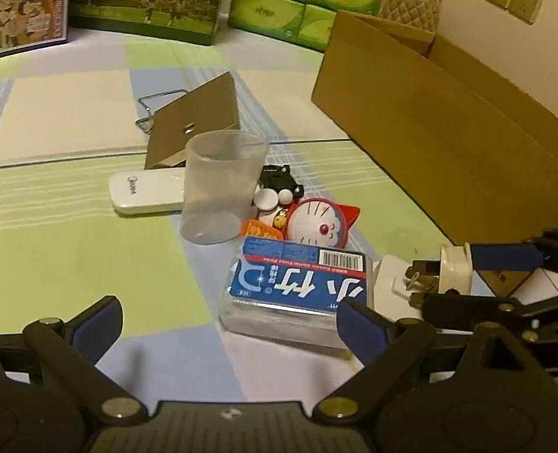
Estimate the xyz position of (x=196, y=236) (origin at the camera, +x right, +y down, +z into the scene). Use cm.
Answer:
(-5.5, 0.7, 24.4)

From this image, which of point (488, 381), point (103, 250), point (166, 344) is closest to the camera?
point (488, 381)

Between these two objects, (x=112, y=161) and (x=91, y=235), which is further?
(x=112, y=161)

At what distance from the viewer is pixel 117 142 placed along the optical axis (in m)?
0.30

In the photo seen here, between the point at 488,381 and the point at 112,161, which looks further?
the point at 112,161

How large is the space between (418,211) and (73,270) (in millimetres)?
308

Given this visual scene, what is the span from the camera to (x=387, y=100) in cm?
35.4

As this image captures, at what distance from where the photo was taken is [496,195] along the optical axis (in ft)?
0.91

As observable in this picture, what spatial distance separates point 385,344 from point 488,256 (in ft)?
0.51

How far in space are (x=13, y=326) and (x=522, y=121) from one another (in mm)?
568

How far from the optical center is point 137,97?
359 mm

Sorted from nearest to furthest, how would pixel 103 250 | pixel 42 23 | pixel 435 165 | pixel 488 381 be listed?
1. pixel 488 381
2. pixel 103 250
3. pixel 435 165
4. pixel 42 23

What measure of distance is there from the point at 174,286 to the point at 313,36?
0.55 m

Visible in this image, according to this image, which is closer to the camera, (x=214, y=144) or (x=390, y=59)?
(x=214, y=144)

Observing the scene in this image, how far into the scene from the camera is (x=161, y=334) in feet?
0.63

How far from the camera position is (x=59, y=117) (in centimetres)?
30.2

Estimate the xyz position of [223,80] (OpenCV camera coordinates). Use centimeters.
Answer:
(-4.7, -13.0, 31.0)

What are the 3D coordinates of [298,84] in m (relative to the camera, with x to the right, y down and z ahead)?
(0.031, -0.195, 0.487)

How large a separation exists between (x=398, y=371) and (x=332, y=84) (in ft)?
1.30

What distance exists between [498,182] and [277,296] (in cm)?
21.4

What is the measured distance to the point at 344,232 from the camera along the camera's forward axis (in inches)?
9.46

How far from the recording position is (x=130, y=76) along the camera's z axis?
0.39 meters

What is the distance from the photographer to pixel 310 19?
0.57 m
